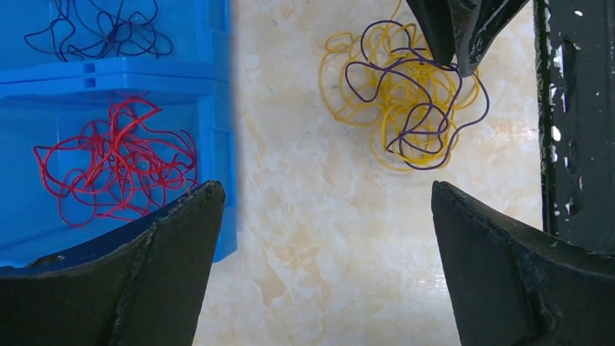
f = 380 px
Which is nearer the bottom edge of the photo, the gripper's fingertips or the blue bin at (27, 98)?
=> the gripper's fingertips
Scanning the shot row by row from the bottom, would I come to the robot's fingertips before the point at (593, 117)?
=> yes
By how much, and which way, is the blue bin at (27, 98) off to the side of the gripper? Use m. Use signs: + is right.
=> -0.24
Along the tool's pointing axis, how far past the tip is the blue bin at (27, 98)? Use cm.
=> 14
